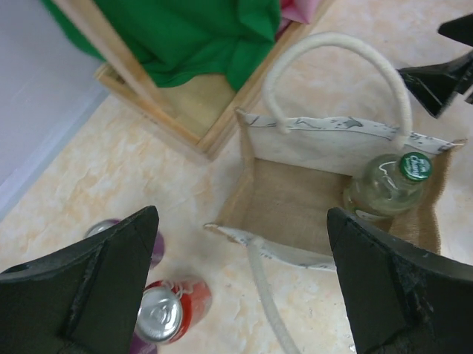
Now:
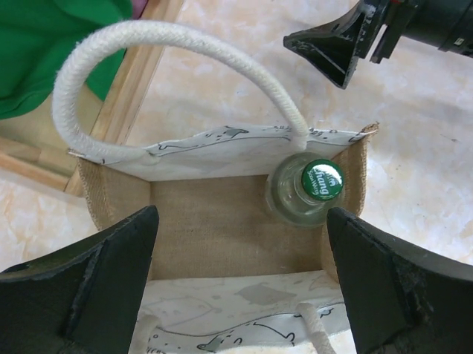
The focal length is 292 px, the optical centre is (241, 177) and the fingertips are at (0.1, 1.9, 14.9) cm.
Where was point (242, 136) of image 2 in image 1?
[355, 130]
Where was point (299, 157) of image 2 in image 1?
[392, 155]
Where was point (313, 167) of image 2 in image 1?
[410, 156]
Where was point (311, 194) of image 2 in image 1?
[405, 175]
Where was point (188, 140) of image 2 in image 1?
[319, 120]
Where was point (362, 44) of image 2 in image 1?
[465, 83]
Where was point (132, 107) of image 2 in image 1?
[255, 99]
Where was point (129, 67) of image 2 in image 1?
[265, 68]
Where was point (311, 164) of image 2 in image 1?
[408, 154]
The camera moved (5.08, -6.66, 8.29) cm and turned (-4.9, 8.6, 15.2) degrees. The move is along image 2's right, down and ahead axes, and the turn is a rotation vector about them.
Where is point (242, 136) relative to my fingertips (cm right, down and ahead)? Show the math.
Match in image 1: (355, 130)
Lens distortion: small
Without the rotation = (355, 130) rotated by (4.9, -8.6, -15.2) degrees = (290, 85)
Disparity in y = 85 - 136 = -51 px
Pixels from centre = 85 - 177 = -92 px
Depth = (focal length × move down - pixels from centre × move ahead) / disparity = (292 × (-6.66) - (-92) × 8.29) / (-51) = (-1944.72 - (-762.68)) / (-51) = -1182.04 / (-51) = 23.2 cm
Right of the camera = (x - centre x) × depth / focal length = (242 - 241) × 23.2 / 292 = 0.1 cm
Down from the camera = (y - centre y) × depth / focal length = (136 - 177) × 23.2 / 292 = -3.3 cm
Offset = (right, down, depth) - fingertips = (0.1, -3.3, 23.2) - (0.1, 1.9, 14.9) = (0.0, -5.2, 8.3) cm
Between the fingers? no
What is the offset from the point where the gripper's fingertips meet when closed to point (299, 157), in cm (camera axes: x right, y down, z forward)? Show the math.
Match in image 1: (392, 155)
Lens distortion: small
Without the rotation = (392, 155) rotated by (4.9, -8.6, -15.2) degrees = (329, 100)
Disparity in y = 100 - 157 = -57 px
Pixels from centre = 100 - 177 = -77 px
Depth = (focal length × move down - pixels from centre × move ahead) / disparity = (292 × (-6.66) - (-77) × 8.29) / (-57) = (-1944.72 - (-638.33)) / (-57) = -1306.39 / (-57) = 22.9 cm
Right of the camera = (x - centre x) × depth / focal length = (299 - 241) × 22.9 / 292 = 4.5 cm
Down from the camera = (y - centre y) × depth / focal length = (157 - 177) × 22.9 / 292 = -1.6 cm
Offset = (right, down, depth) - fingertips = (4.5, -1.6, 22.9) - (0.1, 1.9, 14.9) = (4.4, -3.5, 8.0) cm
Between the fingers? no
